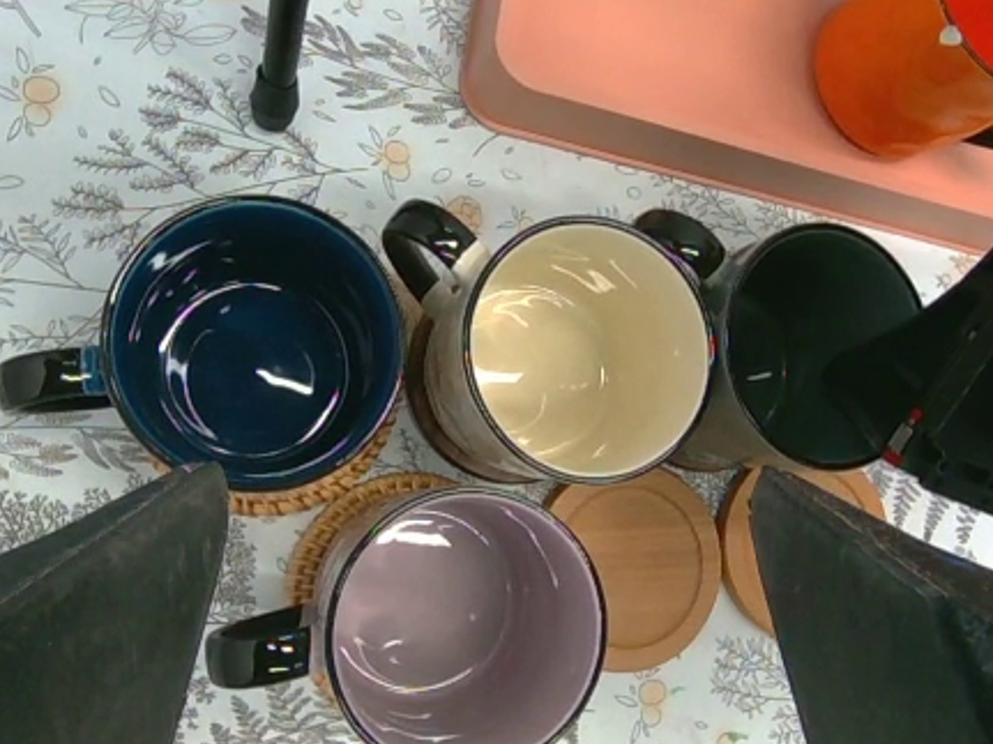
Comparing the lilac mug at pixel x=452, y=625 with the pink tray at pixel x=646, y=14, the fingertips are nearer to the lilac mug.
The TCP must translate sideways to align with the cream mug at pixel x=570, y=351, by 30 millimetres right.
